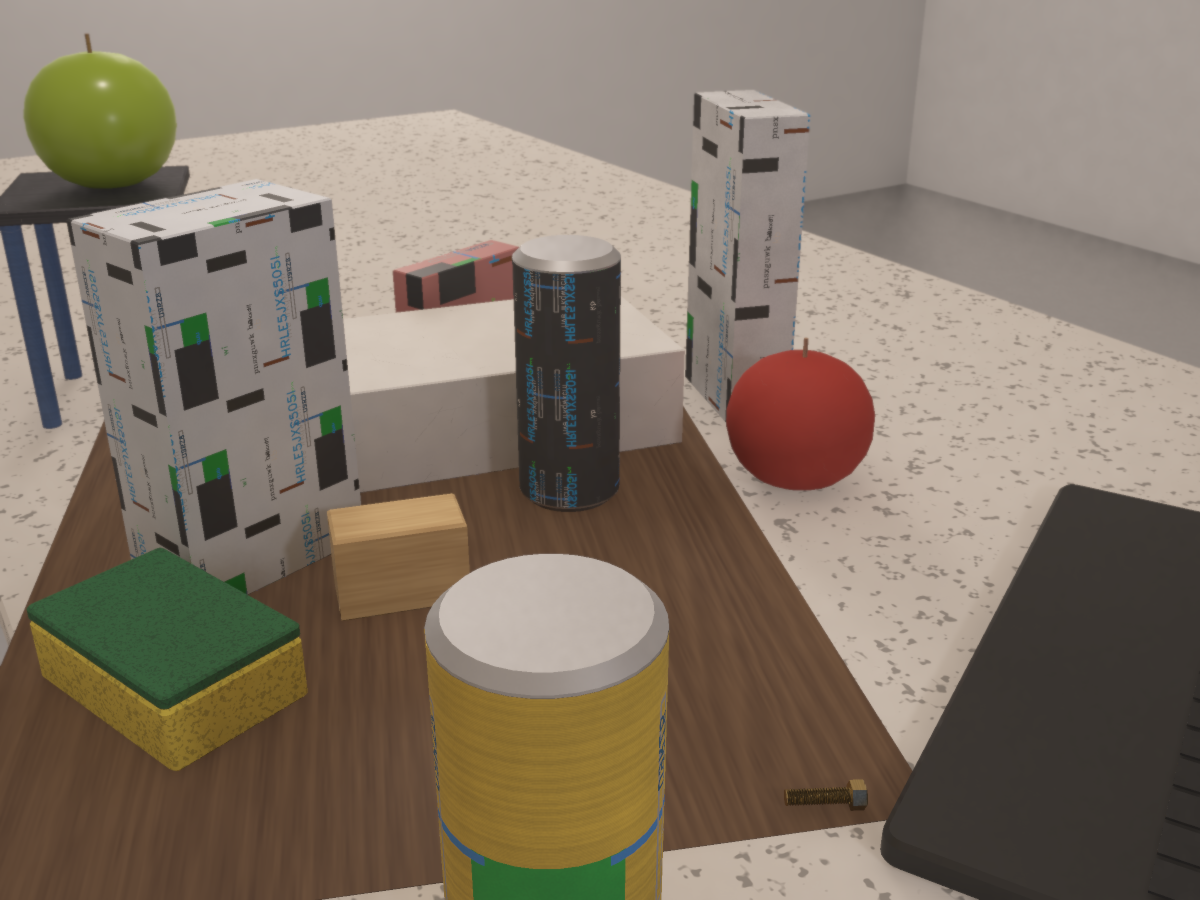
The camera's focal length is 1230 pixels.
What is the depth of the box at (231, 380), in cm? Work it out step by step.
Actual size ≈ 17.9 cm
Edges: (195, 192), (270, 583)
Size in pixels = √((270 − 195)² + (583 − 192)²) = 398 px
Depth = focal length × actual size / size in pixels = 1230 × 17.9 / 398 = 55.3 cm
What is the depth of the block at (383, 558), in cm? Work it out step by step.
Actual size ≈ 5.8 cm
Edges: (333, 565), (467, 547)
Size in pixels = √((467 − 333)² + (565 − 547)²) = 135 px
Depth = focal length × actual size / size in pixels = 1230 × 5.8 / 135 = 52.8 cm
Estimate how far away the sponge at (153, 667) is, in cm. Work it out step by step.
Actual size ≈ 7.0 cm
Edges: (111, 726), (218, 579)
Size in pixels = √((218 − 111)² + (726 − 579)²) = 182 px
Depth = focal length × actual size / size in pixels = 1230 × 7.0 / 182 = 47.3 cm
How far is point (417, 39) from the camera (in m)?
3.136
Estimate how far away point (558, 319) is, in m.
0.585
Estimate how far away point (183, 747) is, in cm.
45.1
